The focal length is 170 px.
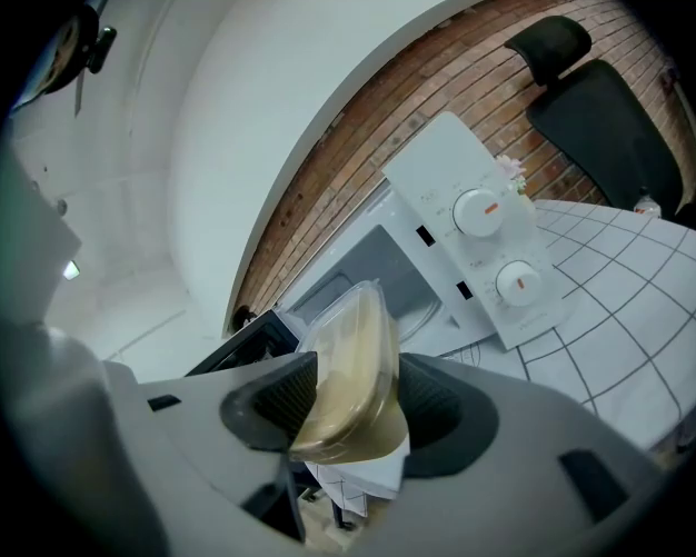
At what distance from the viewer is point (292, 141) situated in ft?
1.627

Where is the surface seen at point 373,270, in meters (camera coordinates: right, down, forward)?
(0.081, -0.025, 0.535)

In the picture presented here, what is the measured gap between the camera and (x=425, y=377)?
76 millimetres

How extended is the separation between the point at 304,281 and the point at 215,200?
105.6 cm

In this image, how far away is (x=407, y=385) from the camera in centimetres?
9.4

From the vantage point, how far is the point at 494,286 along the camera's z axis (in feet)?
0.417

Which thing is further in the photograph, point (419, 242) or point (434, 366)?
point (419, 242)

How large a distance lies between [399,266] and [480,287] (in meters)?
0.354

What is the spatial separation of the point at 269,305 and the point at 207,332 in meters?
2.175

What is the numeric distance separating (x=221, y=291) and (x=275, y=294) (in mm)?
636

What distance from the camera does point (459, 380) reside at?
0.063 meters

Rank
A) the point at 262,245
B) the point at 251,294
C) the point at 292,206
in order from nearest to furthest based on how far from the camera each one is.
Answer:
1. the point at 292,206
2. the point at 262,245
3. the point at 251,294

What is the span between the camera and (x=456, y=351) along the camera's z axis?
0.727ft

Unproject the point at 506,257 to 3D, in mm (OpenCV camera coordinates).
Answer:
(138, -18, 112)

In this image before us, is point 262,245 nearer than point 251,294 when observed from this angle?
Yes

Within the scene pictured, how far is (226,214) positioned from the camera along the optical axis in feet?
2.727

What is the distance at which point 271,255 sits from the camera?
101.5cm

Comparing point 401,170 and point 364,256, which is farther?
point 364,256

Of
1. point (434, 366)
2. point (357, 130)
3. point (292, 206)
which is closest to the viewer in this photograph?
point (434, 366)

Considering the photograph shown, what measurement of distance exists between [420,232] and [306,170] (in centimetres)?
71.7

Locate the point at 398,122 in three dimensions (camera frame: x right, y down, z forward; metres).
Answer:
(0.171, -0.540, 0.439)

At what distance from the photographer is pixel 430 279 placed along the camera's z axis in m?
0.186

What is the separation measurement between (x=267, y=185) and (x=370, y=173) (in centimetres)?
43.4
